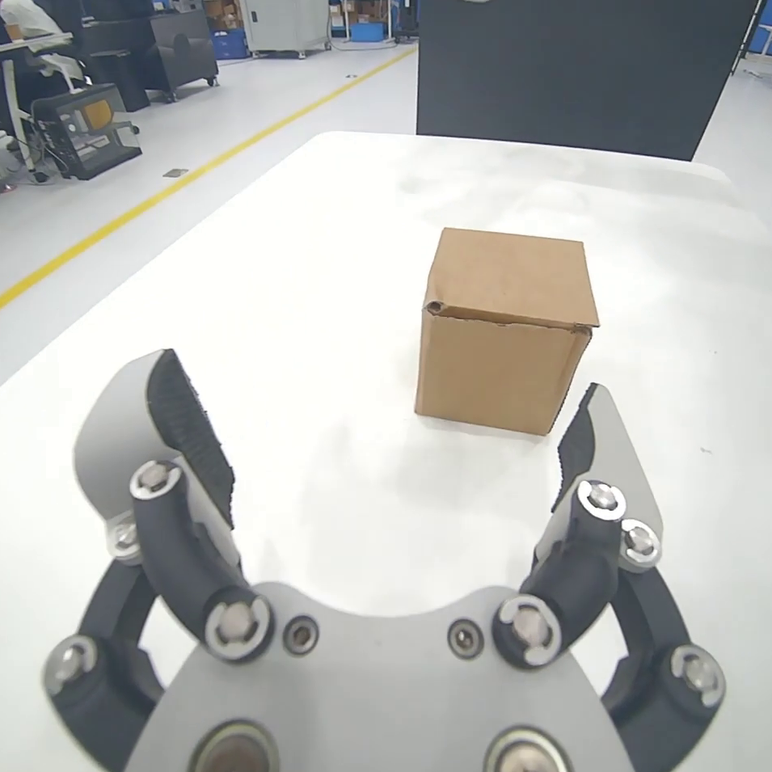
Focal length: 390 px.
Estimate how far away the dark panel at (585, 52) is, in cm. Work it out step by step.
Real size ≈ 73.5 cm
Endpoints: (420, 36), (732, 67)
Size in the image = √((732 − 420)² + (67 − 36)²) = 314 px
Depth = focal length × real size ÷ size in the image = 390 × 73.5 ÷ 314 = 91.3 cm
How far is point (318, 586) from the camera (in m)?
0.175
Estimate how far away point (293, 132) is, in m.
2.802
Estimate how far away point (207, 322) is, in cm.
31.3
